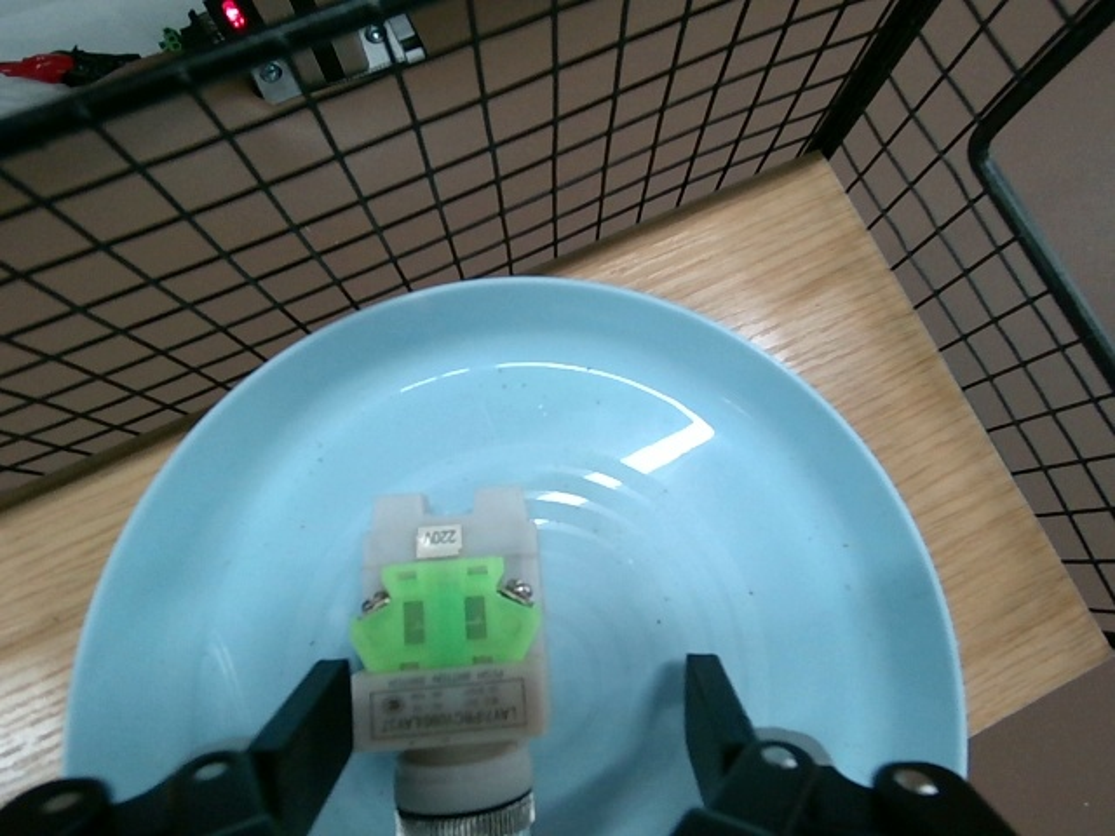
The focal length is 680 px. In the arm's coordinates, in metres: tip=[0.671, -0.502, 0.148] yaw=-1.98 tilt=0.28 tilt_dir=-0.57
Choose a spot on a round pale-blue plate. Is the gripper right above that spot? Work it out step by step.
Round pale-blue plate: at (730, 504)
Where the gripper would land: (520, 680)
Offset right in the image ~ 0.052 m
Offset up in the image ~ 0.042 m
Image right, in the arm's axes = (cos(yaw), sin(yaw)) = (cos(-1.98), sin(-1.98)) = (-0.398, -0.917)
Image up, in the arm's axes = (-sin(yaw), cos(yaw)) = (0.917, -0.398)
Move = offset right * image right + offset up * image up = 0.052 * (-0.398, -0.917) + 0.042 * (0.917, -0.398) = (0.018, -0.064) m
Goal = tip + move = (0.671, -0.502) + (0.018, -0.064) = (0.689, -0.566) m
Distance to move = sqrt(0.018**2 + (-0.064)**2) = 0.066 m
Lined up (within 0.02 m)? 0.066 >= 0.02, so no
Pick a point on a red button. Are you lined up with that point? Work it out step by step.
Red button: at (446, 627)
Where the gripper would land: (520, 680)
Offset right in the image ~ -0.014 m
Offset up in the image ~ 0.017 m
Image right, in the arm's axes = (cos(yaw), sin(yaw)) = (cos(-1.98), sin(-1.98)) = (-0.398, -0.917)
Image up, in the arm's axes = (-sin(yaw), cos(yaw)) = (0.917, -0.398)
Move = offset right * image right + offset up * image up = -0.014 * (-0.398, -0.917) + 0.017 * (0.917, -0.398) = (0.021, 0.006) m
Goal = tip + move = (0.671, -0.502) + (0.021, 0.006) = (0.692, -0.496) m
Distance to move = sqrt(0.021**2 + 0.006**2) = 0.022 m
Lined up (within 0.02 m)? 0.022 >= 0.02, so no
